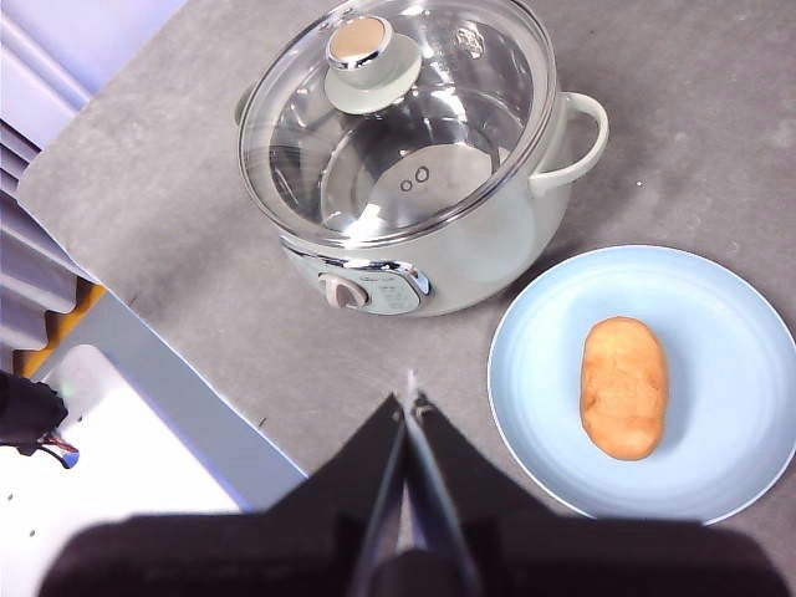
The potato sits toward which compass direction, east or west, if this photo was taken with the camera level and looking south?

west

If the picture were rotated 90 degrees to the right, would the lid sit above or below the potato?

above

